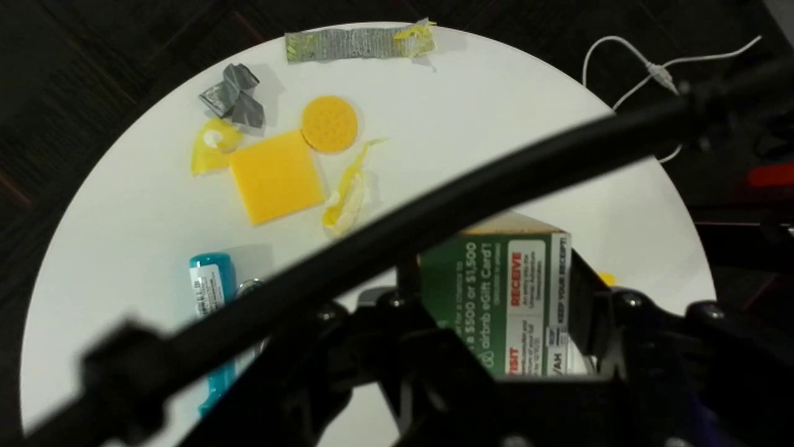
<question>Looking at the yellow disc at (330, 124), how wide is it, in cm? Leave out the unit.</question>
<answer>4.7</answer>
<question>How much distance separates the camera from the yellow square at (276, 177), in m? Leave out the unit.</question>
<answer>0.379</answer>
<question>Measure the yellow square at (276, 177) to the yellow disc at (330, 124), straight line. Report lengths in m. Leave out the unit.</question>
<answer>0.063</answer>
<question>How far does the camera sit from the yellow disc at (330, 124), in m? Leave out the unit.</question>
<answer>0.383</answer>
